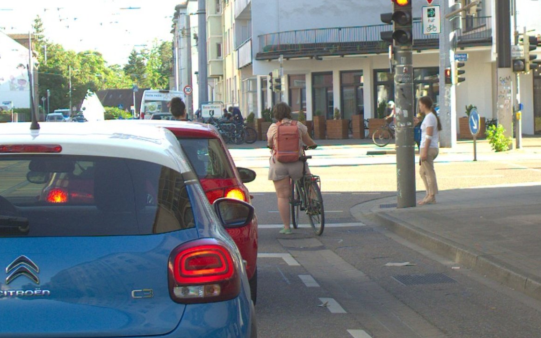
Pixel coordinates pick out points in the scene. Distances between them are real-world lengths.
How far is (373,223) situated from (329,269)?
5493 millimetres

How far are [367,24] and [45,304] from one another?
69008 mm

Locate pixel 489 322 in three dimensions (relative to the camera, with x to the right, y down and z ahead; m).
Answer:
(1.58, 1.10, 11.62)

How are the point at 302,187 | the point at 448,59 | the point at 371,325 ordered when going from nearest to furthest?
the point at 371,325 < the point at 302,187 < the point at 448,59

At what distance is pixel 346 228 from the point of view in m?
21.2

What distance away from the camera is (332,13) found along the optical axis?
73.9m

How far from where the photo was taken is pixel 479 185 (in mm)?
29606

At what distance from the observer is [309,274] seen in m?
15.5

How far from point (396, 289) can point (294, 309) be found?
1.92 metres

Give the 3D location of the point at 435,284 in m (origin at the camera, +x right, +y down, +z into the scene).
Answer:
(1.47, 1.03, 14.37)

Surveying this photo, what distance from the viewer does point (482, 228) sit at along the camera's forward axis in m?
18.3

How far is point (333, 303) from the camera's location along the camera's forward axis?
42.8ft

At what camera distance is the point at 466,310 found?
12.3 metres

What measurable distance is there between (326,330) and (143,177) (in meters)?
5.65

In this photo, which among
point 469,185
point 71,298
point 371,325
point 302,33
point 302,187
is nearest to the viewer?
point 71,298

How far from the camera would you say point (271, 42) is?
73945 mm

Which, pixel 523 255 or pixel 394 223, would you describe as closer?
pixel 523 255

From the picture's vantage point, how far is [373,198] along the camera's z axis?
1053 inches

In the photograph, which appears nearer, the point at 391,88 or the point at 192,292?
the point at 192,292

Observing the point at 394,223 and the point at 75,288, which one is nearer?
the point at 75,288

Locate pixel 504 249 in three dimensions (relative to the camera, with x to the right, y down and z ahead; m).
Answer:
(2.30, 0.79, 15.79)

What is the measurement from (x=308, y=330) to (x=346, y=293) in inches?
95.9

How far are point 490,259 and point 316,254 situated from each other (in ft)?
11.2
